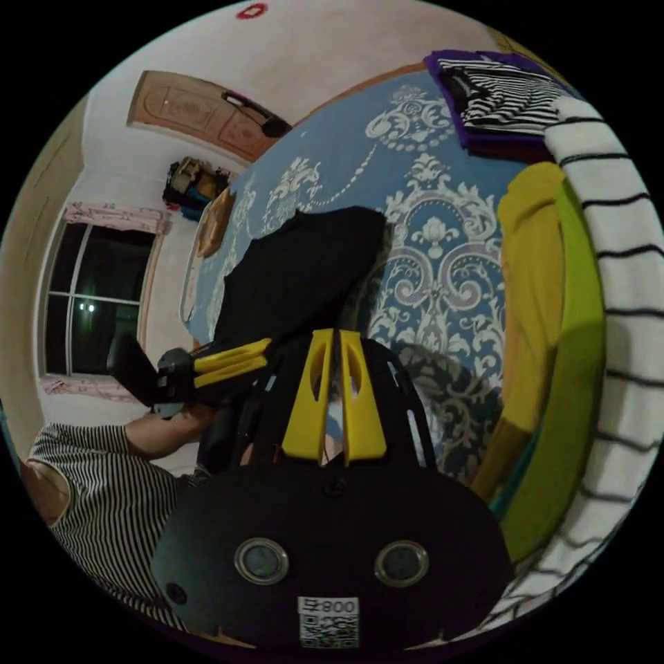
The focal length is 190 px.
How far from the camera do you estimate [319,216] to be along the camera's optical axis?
35.0 centimetres

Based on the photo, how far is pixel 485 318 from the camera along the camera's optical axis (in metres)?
0.176

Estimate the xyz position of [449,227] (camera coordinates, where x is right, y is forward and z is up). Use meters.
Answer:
(0.149, 0.201, 0.143)

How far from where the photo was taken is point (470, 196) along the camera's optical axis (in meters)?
0.177

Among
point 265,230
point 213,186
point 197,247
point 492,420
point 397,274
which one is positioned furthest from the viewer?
point 213,186

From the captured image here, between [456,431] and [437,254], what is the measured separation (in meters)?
0.215

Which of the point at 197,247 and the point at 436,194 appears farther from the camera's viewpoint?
the point at 197,247

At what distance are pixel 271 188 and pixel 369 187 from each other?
45.6 cm

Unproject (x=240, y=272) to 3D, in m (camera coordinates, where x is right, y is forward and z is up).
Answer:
(-0.307, 0.570, 0.216)

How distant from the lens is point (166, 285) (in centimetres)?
229.8

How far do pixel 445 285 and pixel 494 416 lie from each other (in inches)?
6.38

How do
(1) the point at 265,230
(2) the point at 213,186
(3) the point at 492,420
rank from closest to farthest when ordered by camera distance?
(3) the point at 492,420 → (1) the point at 265,230 → (2) the point at 213,186

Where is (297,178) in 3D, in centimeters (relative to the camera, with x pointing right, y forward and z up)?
(-10.5, 44.0, 45.6)

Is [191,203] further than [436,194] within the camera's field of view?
Yes

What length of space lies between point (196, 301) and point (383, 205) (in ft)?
3.996

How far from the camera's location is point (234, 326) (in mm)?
542

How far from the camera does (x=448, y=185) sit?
19.6cm

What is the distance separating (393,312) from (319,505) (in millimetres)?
240

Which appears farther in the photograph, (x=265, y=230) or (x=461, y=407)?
(x=265, y=230)

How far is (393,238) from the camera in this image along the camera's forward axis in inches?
10.04

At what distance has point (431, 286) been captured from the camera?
221mm

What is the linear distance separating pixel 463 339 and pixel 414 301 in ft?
0.253

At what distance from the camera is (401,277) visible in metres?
0.247
